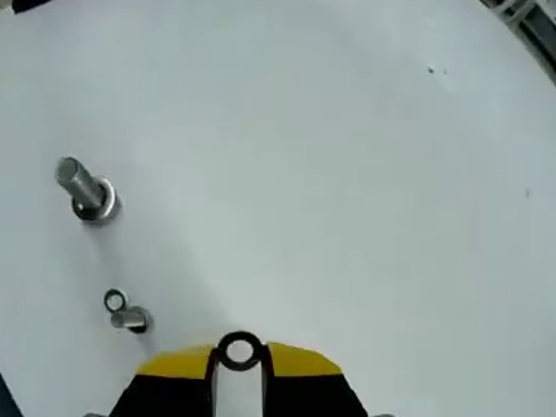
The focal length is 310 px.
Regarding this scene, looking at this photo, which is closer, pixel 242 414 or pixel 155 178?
pixel 242 414

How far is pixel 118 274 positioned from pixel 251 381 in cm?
12.4

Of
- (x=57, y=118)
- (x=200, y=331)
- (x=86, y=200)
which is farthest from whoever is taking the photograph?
(x=57, y=118)

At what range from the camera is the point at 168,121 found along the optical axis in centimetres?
25.1

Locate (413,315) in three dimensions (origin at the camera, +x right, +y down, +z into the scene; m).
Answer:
(0.120, 0.090, 0.239)

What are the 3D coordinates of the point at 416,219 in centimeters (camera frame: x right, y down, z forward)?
(13.1, 1.0, 27.1)

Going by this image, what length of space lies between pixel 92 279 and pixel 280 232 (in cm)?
14.8

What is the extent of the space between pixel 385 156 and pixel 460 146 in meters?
0.124

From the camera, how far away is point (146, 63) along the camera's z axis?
269 mm

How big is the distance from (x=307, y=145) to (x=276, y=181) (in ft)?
0.156

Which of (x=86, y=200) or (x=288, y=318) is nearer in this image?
(x=86, y=200)

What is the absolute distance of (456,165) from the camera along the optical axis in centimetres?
30.9

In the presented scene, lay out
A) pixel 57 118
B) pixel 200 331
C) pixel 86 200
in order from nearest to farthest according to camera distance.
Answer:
pixel 86 200
pixel 200 331
pixel 57 118

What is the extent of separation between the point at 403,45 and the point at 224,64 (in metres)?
0.262

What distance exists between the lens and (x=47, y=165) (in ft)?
0.698

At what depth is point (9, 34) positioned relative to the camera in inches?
10.05

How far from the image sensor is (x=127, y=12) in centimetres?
29.5

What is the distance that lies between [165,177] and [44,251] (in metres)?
0.118

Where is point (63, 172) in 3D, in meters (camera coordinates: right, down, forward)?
(-0.126, -0.022, 0.151)

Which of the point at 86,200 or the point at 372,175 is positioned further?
the point at 372,175

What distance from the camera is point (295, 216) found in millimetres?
245

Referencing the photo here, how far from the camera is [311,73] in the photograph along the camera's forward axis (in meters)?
0.305

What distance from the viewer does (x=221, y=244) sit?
0.225 m
